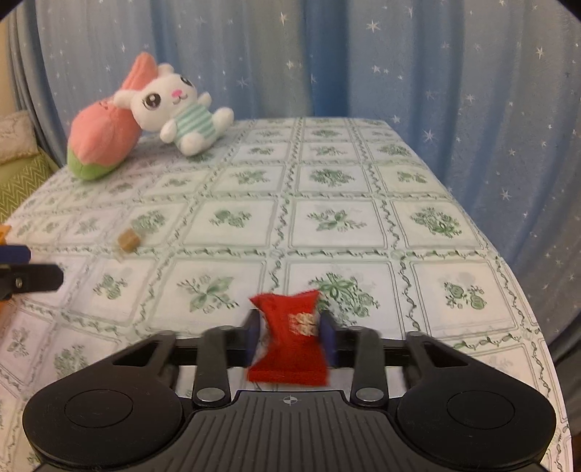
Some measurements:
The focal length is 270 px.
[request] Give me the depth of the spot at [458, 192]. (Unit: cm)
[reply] 59.8 centimetres.
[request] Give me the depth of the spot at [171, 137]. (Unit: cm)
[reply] 36.9 centimetres.
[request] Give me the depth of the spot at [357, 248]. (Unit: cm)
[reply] 22.7 centimetres.
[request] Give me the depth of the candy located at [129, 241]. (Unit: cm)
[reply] 23.8 centimetres.
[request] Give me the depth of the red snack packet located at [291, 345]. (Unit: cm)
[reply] 13.0 centimetres.
